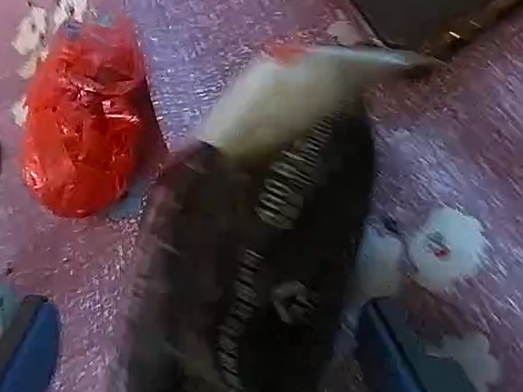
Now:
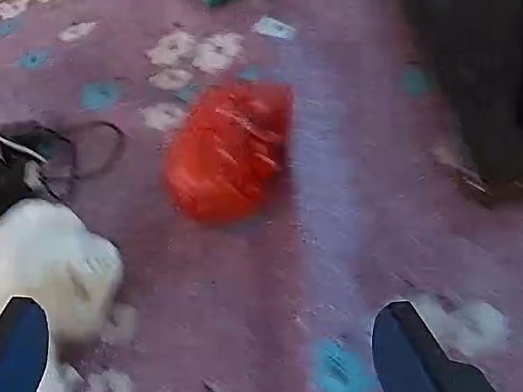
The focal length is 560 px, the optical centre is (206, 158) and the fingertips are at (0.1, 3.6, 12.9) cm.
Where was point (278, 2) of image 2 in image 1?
out of view
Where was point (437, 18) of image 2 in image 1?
out of view
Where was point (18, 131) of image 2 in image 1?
out of view
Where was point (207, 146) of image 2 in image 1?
[48, 127]
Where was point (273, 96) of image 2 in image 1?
[112, 41]
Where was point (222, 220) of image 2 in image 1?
[96, 205]
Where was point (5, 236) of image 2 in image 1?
out of view
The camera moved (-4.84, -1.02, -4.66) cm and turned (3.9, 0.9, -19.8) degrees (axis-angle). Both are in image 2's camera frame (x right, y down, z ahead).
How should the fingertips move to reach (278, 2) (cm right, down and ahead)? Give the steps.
Same point in image 1: out of view, so can't triangulate
Depth: about 30.3 cm
Right of the camera: about 4.0 cm
Down from the camera: about -8.7 cm
From the fingertips = (right, down, depth) - fingertips = (4.0, -8.7, 30.3) - (0.1, 3.6, 12.9) = (3.9, -12.3, 17.4) cm
Between the fingers? no
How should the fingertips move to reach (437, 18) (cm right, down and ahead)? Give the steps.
Same point in image 1: out of view, so can't triangulate
Depth: about 25.2 cm
Right of the camera: about 11.3 cm
Down from the camera: about -6.8 cm
From the fingertips = (right, down, depth) - fingertips = (11.3, -6.8, 25.2) - (0.1, 3.6, 12.9) = (11.2, -10.4, 12.3) cm
Between the fingers? no
